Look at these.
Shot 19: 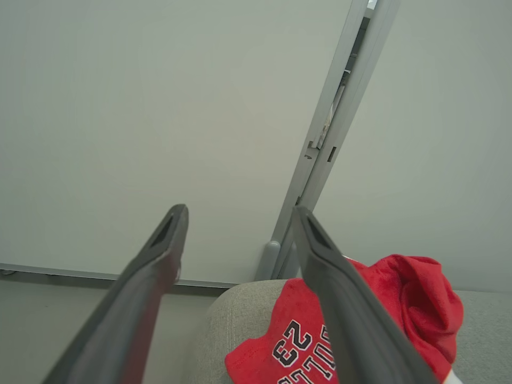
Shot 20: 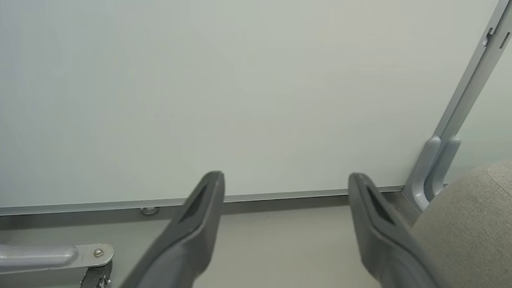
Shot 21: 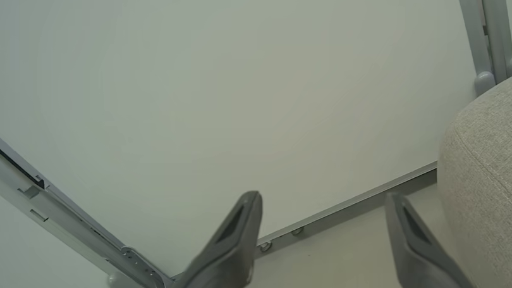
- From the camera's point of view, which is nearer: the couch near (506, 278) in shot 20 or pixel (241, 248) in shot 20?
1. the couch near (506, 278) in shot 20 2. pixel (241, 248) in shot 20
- 1.
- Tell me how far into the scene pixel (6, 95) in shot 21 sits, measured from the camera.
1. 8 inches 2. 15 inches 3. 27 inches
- 3.
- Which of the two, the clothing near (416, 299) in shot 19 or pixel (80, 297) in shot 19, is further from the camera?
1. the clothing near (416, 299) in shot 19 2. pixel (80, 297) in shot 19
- 2.
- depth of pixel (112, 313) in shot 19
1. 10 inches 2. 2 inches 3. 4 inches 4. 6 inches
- 2.
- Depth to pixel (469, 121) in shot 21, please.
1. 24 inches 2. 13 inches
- 2.
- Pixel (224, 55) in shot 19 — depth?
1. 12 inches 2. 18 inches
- 2.
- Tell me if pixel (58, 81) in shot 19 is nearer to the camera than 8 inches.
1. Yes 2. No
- 2.
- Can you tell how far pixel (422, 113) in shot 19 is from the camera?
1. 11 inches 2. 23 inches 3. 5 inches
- 2.
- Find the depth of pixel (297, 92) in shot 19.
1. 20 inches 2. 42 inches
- 1.
